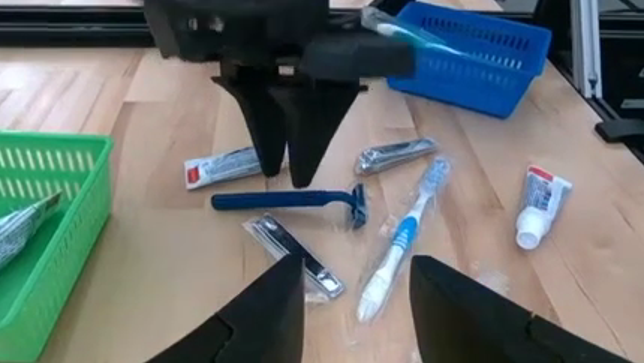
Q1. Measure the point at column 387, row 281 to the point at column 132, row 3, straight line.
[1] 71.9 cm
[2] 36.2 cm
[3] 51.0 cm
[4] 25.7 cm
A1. [3] 51.0 cm

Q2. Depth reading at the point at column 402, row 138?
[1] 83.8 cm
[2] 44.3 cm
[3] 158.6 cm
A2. [2] 44.3 cm

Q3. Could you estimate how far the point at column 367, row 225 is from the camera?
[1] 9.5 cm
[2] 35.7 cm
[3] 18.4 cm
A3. [2] 35.7 cm

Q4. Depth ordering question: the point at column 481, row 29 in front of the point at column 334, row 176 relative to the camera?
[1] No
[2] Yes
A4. [1] No

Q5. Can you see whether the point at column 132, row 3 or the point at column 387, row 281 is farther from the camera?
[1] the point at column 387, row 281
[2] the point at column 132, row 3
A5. [2] the point at column 132, row 3

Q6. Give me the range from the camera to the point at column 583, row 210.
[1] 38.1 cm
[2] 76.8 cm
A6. [1] 38.1 cm

